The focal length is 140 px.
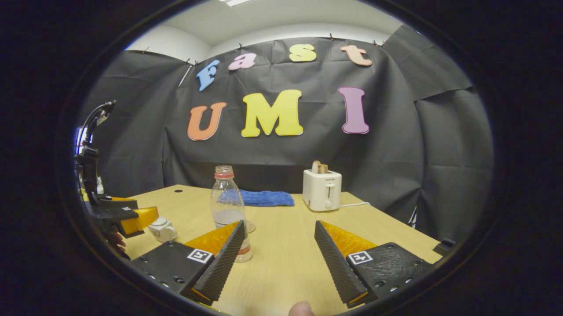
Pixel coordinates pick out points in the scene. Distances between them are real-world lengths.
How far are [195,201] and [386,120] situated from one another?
112.7 cm

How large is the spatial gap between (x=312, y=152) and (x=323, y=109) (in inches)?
10.98

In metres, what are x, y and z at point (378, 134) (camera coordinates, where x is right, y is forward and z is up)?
(0.542, 0.632, 0.230)

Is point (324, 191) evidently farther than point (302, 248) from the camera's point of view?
Yes

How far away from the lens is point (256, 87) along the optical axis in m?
0.79

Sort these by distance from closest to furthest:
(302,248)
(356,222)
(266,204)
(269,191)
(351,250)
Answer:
1. (351,250)
2. (302,248)
3. (356,222)
4. (266,204)
5. (269,191)

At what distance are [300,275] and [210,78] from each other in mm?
1455

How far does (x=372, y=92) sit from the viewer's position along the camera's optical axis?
0.60 meters

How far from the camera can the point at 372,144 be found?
0.65 meters

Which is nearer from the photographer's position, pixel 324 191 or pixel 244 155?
pixel 324 191

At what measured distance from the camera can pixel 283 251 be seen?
286 millimetres

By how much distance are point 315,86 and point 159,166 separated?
127.2 cm

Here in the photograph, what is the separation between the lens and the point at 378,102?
0.60 meters

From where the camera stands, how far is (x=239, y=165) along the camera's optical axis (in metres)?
0.82

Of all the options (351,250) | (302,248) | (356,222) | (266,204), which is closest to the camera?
(351,250)

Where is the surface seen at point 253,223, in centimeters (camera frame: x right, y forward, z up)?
(-8.1, 43.0, -18.7)

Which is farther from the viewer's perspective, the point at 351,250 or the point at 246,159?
the point at 246,159

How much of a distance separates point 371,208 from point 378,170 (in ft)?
0.91

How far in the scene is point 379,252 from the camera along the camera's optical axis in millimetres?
62

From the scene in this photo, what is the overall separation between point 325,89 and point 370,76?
14.17 inches

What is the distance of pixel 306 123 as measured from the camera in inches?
28.65

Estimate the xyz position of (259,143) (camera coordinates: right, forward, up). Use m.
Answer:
(-0.107, 0.794, 0.181)

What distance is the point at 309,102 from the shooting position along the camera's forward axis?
71.3 cm
